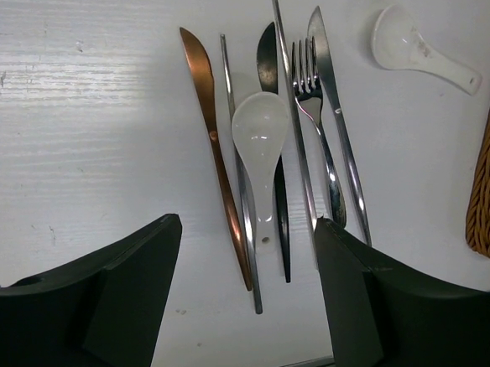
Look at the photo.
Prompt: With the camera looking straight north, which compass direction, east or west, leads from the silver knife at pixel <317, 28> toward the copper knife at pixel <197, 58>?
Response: west

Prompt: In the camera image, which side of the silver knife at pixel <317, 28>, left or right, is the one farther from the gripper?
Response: right

